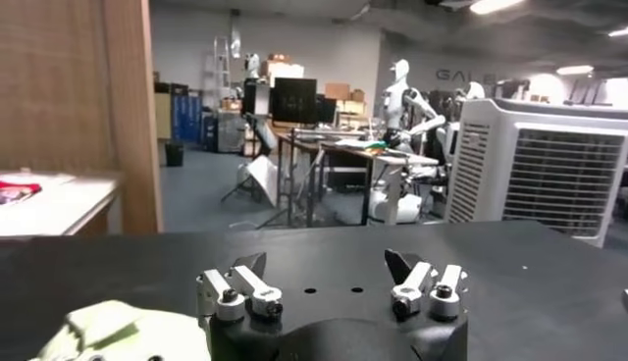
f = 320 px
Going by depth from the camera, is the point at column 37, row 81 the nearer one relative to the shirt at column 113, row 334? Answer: no
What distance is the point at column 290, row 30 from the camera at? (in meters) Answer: 7.239 meters
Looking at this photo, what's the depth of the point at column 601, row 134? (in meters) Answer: 1.295 meters
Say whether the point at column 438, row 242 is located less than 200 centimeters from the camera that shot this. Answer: yes
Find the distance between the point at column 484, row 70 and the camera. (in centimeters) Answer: 753.7 centimeters
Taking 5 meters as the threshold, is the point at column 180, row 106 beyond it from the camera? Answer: yes
